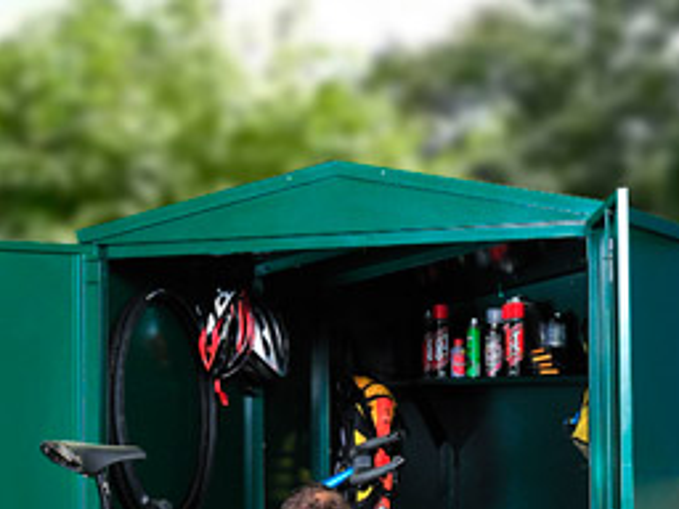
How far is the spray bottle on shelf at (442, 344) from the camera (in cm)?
816.4
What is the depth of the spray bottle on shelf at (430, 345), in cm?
821.1
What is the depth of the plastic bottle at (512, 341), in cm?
793.0
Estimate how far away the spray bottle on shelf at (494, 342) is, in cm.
799.6
